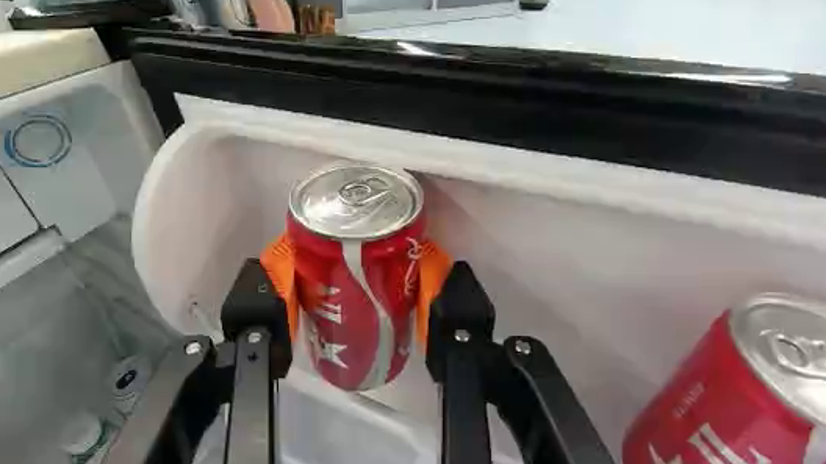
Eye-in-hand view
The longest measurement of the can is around 10.1 centimeters.
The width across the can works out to 4.7 centimeters.
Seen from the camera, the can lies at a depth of 14.2 centimeters.
